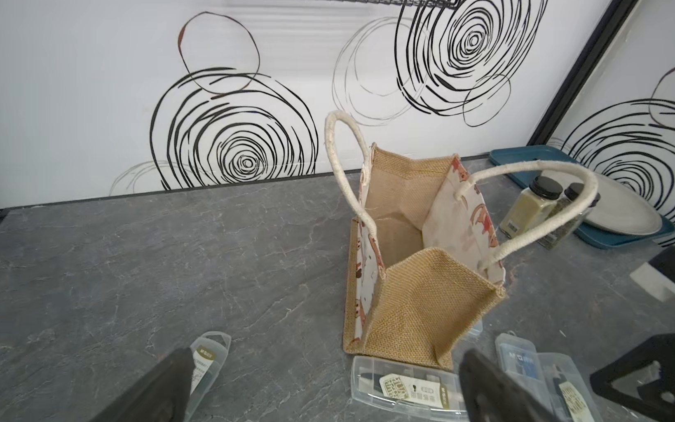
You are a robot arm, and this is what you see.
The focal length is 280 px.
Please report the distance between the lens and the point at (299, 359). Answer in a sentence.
The distance between the lens and the point at (299, 359) is 0.329 meters.
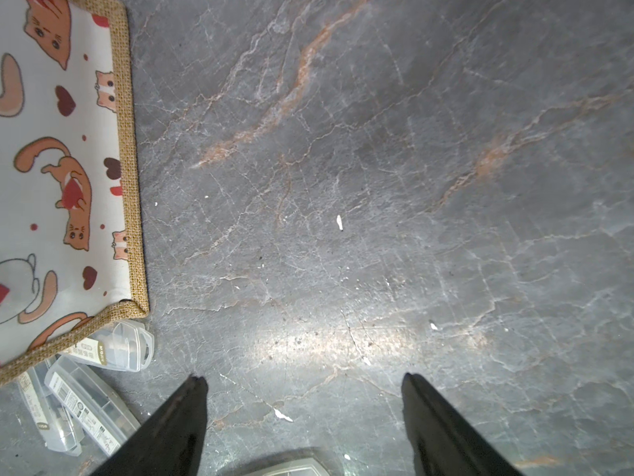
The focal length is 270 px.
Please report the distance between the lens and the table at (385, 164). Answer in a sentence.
The distance between the lens and the table at (385, 164) is 0.156 meters.
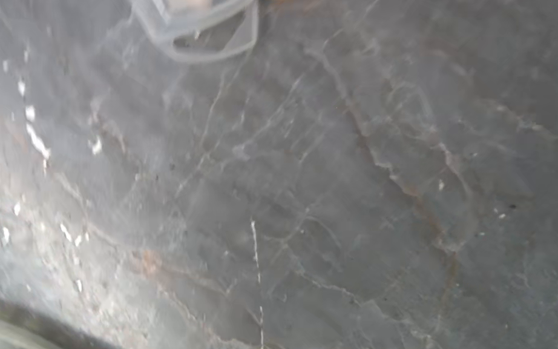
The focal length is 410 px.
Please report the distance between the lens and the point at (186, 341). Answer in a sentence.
The distance between the lens and the point at (186, 341) is 0.164 meters.
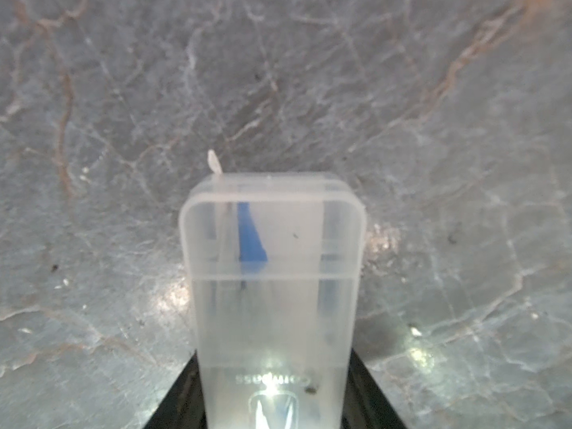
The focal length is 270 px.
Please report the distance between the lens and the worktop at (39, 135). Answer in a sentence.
The distance between the lens and the worktop at (39, 135) is 0.068 meters.
